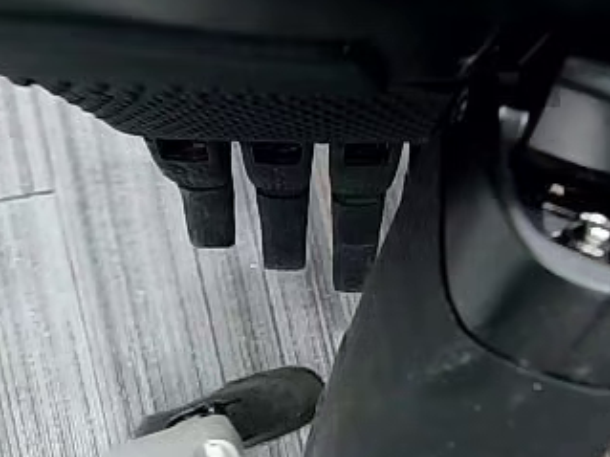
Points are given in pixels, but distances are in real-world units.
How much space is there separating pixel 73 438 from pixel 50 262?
6.55 inches

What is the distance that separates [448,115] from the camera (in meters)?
0.066

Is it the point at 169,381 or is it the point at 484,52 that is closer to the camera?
the point at 484,52

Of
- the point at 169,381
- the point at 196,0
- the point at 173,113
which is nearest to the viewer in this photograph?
the point at 196,0

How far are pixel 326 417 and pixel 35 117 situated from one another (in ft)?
1.879

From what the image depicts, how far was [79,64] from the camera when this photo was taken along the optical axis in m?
0.060

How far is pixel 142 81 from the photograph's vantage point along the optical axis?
0.208 feet

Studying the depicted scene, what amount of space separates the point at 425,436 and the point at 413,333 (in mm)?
15

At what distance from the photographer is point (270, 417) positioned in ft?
1.717

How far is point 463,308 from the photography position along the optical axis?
0.061 meters

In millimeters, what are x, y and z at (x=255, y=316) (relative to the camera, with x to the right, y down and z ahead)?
(-48, 87, 576)

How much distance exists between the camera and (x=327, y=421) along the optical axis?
0.095 meters

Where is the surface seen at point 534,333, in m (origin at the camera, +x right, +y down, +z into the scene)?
(0.023, 0.011, 0.057)

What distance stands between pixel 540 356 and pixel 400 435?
1.00 inches

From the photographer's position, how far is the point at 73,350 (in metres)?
0.563

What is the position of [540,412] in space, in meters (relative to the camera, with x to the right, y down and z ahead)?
(0.027, 0.021, 0.064)

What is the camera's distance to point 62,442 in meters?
0.552

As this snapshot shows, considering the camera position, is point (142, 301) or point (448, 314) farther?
point (142, 301)

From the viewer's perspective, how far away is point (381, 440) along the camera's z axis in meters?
0.080

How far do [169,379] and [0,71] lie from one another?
53.2 centimetres

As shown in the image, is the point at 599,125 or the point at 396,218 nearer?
the point at 599,125

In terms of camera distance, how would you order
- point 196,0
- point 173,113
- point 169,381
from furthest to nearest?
point 169,381
point 173,113
point 196,0

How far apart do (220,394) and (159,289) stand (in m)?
0.118
